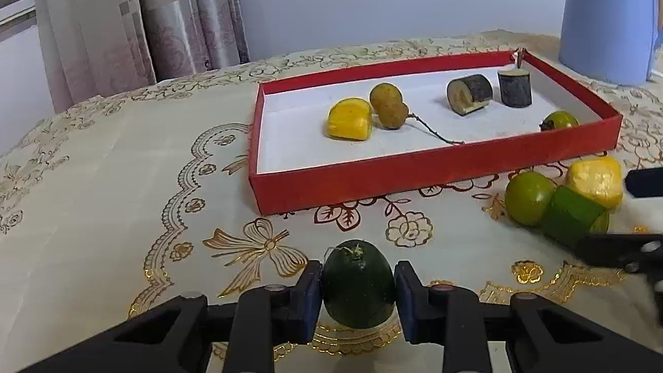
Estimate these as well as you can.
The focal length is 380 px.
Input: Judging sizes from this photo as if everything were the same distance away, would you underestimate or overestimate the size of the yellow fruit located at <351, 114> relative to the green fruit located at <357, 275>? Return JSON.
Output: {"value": "underestimate"}
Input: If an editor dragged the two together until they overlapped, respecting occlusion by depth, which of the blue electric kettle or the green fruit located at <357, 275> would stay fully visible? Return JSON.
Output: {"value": "the green fruit"}
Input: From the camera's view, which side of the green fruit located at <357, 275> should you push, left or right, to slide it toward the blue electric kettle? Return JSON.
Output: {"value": "left"}
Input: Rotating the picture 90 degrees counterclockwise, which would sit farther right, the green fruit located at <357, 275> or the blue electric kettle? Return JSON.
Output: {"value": "the green fruit"}
